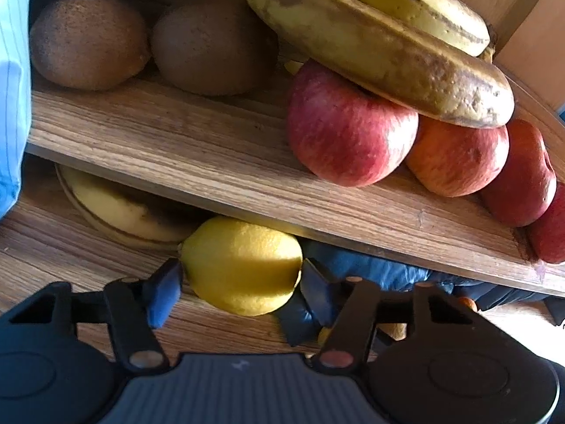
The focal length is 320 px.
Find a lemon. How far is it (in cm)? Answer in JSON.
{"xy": [242, 267], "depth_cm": 14.0}
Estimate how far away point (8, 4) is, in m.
0.09
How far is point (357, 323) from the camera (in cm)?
7.3
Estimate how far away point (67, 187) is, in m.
0.17
